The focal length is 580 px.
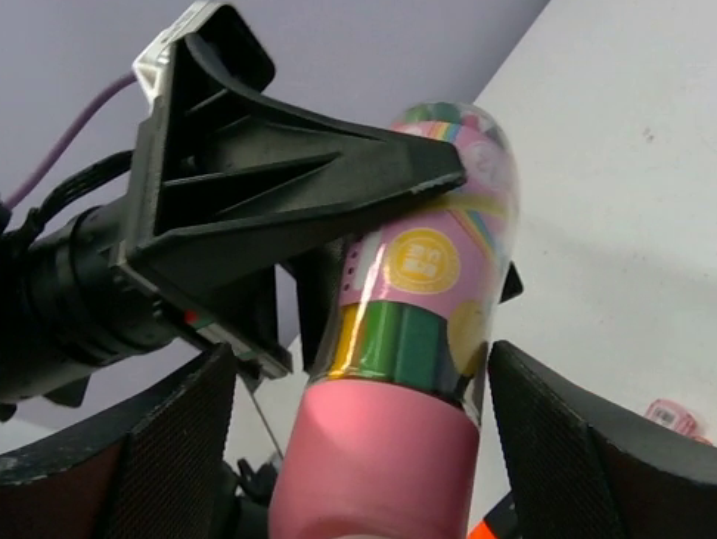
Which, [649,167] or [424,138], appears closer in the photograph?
[424,138]

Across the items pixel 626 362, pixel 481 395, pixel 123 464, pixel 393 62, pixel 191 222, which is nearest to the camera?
pixel 123 464

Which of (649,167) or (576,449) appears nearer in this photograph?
(576,449)

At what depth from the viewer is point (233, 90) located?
0.578 feet

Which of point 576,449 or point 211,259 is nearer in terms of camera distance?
point 576,449

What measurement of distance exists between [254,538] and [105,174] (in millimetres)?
393

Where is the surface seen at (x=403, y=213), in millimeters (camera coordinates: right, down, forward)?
(11, -14, 143)

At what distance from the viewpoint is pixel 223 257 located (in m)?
0.147

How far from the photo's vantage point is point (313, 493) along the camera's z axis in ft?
0.359

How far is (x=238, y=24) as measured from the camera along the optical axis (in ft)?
0.800

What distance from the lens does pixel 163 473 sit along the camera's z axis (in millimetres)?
95

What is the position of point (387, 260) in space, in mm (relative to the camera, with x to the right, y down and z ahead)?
(7, -2, 137)

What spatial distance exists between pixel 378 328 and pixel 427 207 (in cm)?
3.4

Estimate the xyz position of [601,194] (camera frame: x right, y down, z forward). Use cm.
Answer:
(21.3, -6.6, 50.5)

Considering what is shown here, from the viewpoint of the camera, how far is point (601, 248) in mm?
470

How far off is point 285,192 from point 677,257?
14.20 inches

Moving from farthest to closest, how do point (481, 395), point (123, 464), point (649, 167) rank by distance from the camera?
point (649, 167)
point (481, 395)
point (123, 464)

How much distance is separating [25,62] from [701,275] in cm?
65.9

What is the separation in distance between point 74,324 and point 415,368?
0.136 m

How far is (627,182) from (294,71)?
41.8 cm

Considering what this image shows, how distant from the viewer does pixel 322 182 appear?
150 mm

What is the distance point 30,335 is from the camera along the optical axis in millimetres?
207

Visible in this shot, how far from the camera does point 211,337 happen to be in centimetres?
17.5
